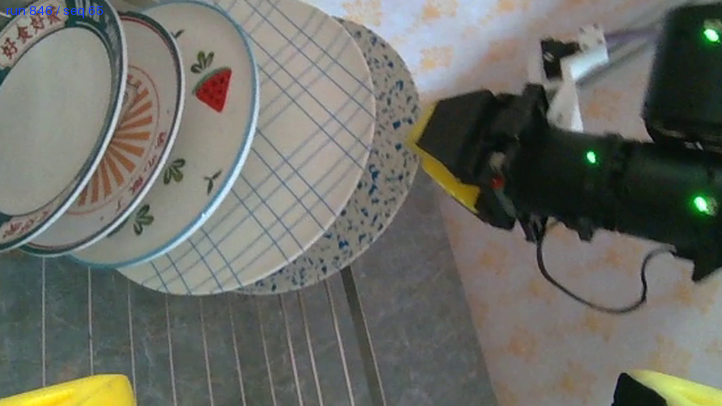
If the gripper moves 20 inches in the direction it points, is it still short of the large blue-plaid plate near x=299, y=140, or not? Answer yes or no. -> no
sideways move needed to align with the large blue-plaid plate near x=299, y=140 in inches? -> 2.1 inches left
